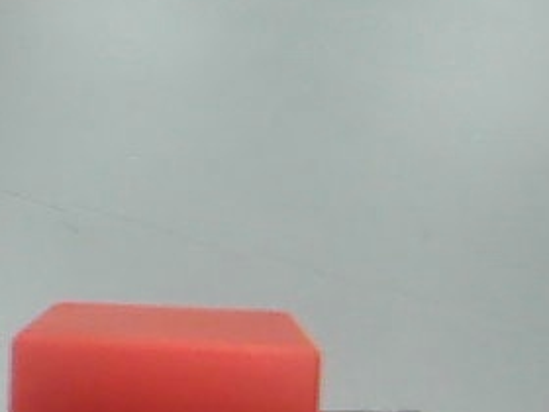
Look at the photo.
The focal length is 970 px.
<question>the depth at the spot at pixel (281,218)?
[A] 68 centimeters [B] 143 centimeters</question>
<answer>B</answer>
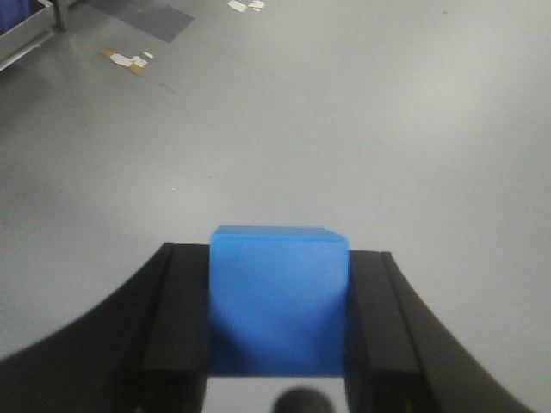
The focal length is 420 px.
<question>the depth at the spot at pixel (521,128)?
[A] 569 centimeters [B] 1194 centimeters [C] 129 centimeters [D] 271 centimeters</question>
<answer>C</answer>
